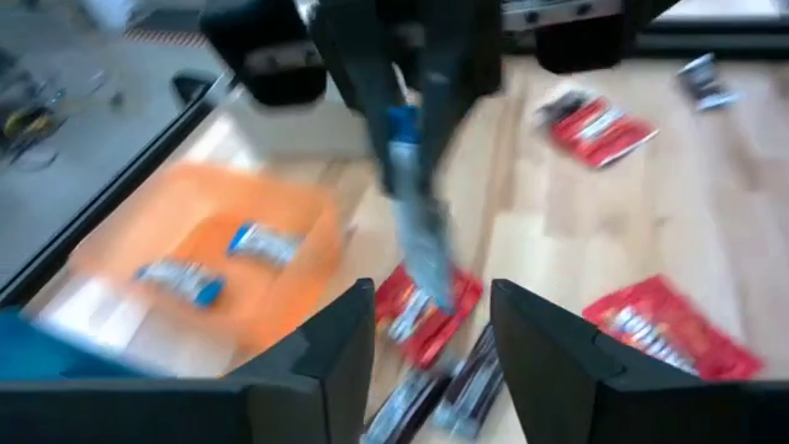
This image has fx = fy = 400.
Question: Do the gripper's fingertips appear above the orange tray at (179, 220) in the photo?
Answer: No

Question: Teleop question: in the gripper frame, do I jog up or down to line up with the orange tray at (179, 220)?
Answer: Down

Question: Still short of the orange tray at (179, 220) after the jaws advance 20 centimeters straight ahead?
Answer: Yes

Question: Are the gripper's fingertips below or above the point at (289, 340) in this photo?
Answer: Above

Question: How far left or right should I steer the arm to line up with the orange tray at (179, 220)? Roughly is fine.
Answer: Left 9 inches

